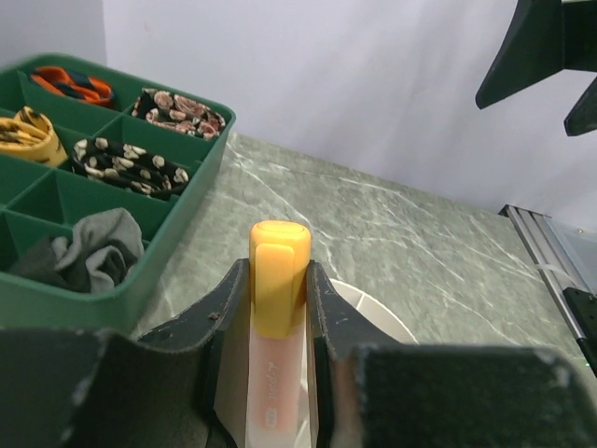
Q: Say how far the tool tip is from the chunky orange highlighter located at (x=281, y=243). Report lengths in inches.
A: about 0.8 inches
